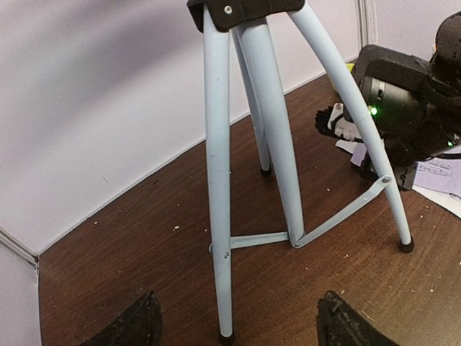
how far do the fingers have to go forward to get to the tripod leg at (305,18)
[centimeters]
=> 7.4cm.
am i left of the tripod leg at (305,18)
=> Yes.
